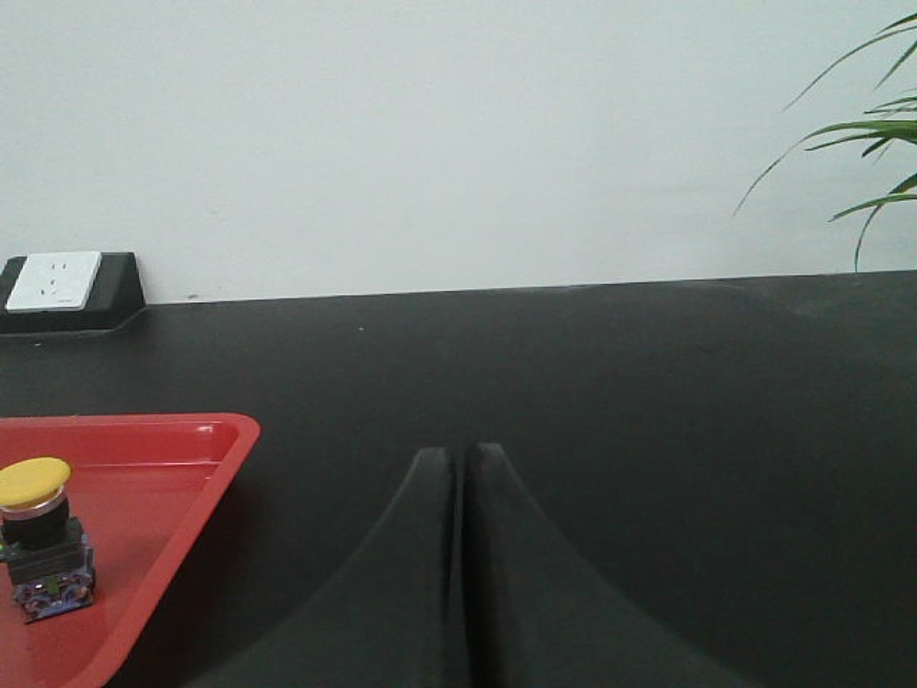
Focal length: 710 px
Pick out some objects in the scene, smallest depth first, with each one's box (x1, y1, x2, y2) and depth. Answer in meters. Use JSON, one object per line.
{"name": "yellow push button", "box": [0, 457, 72, 510], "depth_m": 0.356}
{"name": "red tray", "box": [0, 414, 259, 688], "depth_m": 0.483}
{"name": "black power outlet box", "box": [0, 252, 146, 335], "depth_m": 0.820}

